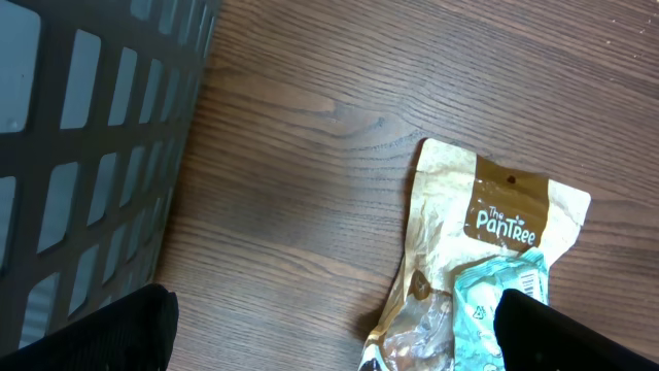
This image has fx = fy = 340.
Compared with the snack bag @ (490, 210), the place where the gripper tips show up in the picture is lower.
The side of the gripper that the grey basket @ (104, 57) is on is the left.
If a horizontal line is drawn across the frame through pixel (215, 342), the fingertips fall above it.
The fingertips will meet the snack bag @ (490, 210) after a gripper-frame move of 12.0 cm right, 5.4 cm down and 14.6 cm forward.
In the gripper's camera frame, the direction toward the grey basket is up.
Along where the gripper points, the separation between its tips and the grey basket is 4.7 cm.
